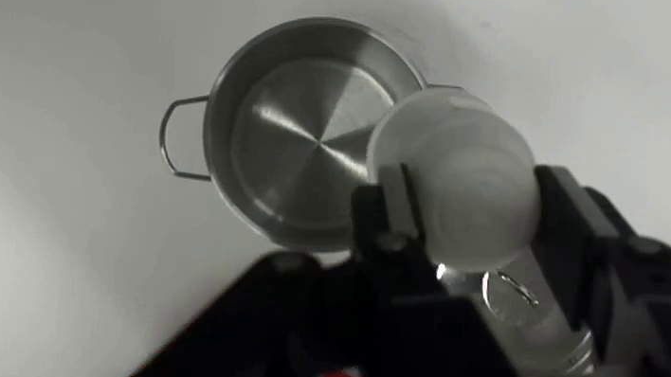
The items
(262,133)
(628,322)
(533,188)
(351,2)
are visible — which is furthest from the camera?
(351,2)

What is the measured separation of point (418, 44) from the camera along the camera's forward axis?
0.348 meters

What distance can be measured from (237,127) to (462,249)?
0.135m

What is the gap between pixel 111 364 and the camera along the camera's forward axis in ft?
1.155

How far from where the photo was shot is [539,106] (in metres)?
0.350

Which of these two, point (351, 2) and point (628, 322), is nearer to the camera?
point (628, 322)

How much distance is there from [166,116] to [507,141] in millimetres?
227

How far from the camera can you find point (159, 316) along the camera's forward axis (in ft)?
1.154

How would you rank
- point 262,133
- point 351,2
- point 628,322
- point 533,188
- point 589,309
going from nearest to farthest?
point 628,322, point 589,309, point 533,188, point 262,133, point 351,2

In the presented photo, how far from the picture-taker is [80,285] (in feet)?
1.153

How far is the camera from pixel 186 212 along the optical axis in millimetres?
350

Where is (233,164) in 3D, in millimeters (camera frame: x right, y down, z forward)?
(-39, -10, 267)

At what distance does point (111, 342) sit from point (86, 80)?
0.131 meters

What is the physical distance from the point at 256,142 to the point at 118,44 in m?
0.128

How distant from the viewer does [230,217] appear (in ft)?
1.149

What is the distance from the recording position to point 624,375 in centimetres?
11.1

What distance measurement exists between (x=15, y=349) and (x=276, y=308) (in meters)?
0.291

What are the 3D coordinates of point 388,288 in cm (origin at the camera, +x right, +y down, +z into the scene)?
(0.9, 1.6, 11.6)

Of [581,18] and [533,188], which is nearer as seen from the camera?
[533,188]

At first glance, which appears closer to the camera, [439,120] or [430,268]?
[430,268]

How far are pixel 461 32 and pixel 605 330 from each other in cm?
24.1

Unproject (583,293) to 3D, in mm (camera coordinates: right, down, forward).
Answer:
(50, 21, 140)

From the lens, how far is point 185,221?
351 mm
